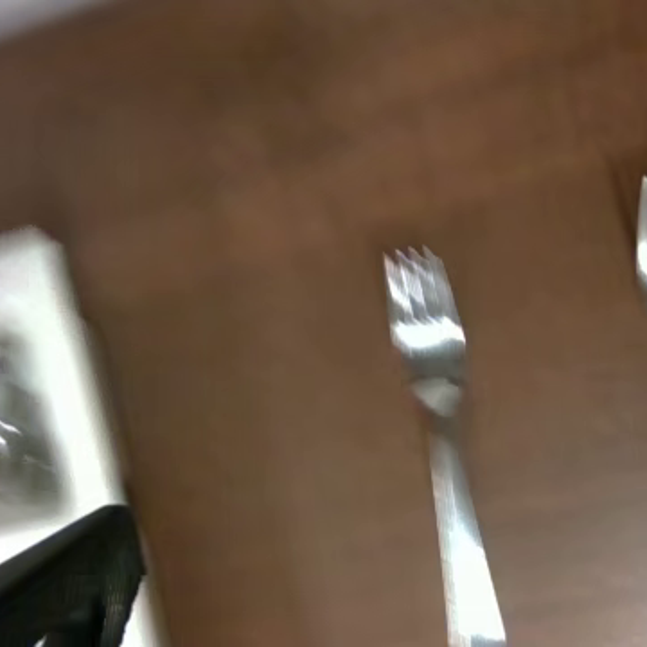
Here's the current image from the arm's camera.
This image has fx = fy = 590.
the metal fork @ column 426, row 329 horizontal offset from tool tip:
Right: 0.013 meters
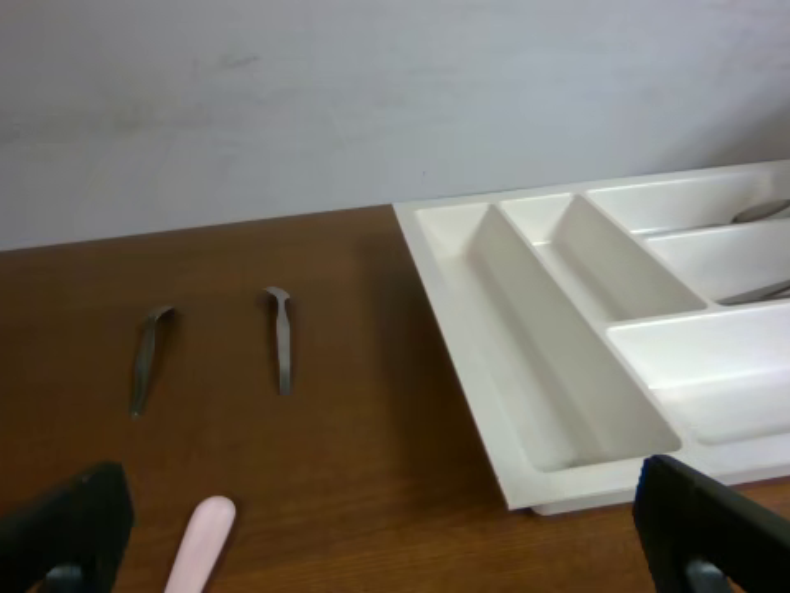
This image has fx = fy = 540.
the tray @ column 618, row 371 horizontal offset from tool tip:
Right: 0.130 meters
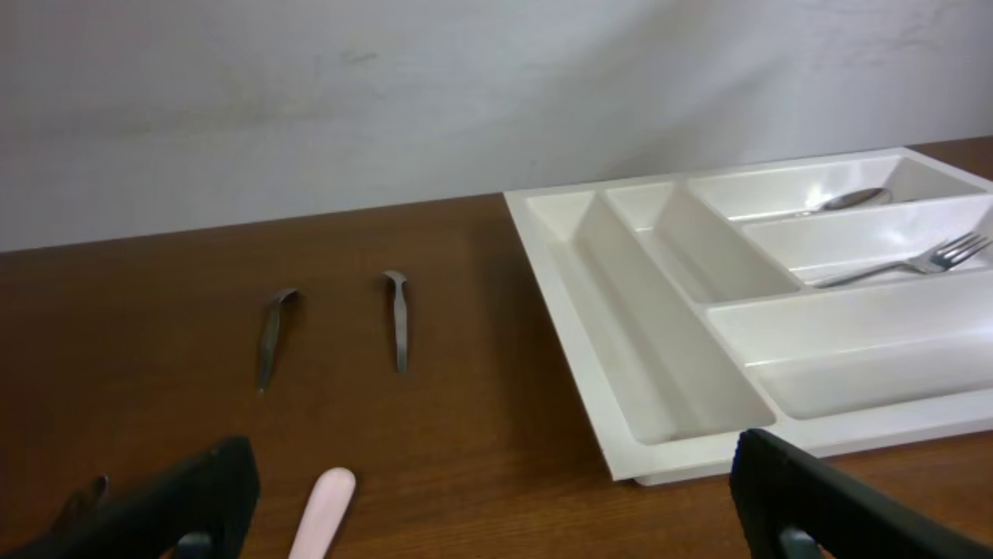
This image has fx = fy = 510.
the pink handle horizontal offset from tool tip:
Left: 0.090 meters
